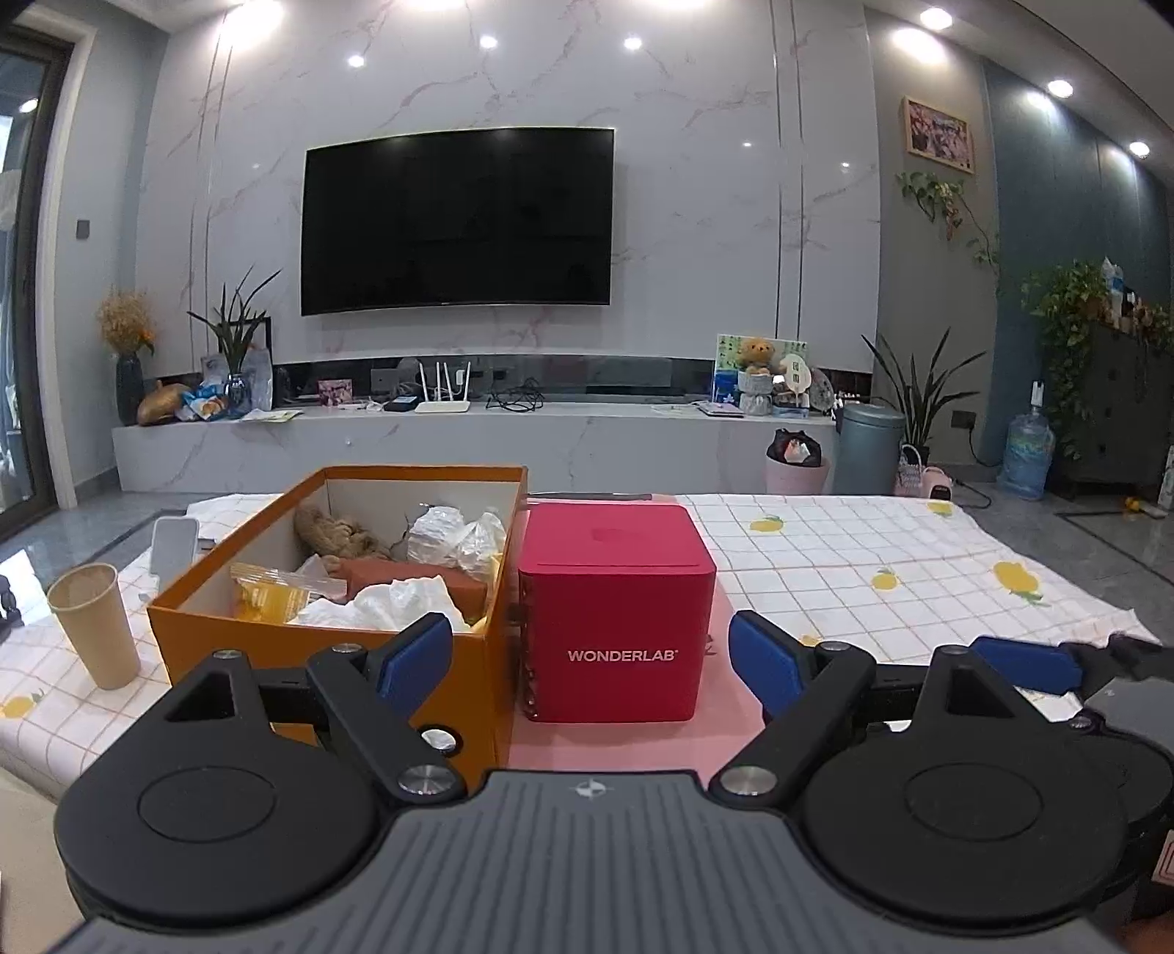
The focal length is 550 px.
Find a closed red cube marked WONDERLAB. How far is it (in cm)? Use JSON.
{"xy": [617, 624], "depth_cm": 31.0}
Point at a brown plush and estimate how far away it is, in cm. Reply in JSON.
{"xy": [338, 533], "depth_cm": 44.0}
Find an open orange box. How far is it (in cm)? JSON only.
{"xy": [470, 668], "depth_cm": 22.8}
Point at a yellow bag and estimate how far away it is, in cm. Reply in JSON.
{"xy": [268, 599], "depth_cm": 29.8}
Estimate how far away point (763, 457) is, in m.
1.893
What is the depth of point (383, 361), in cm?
195.8
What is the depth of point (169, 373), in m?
1.884
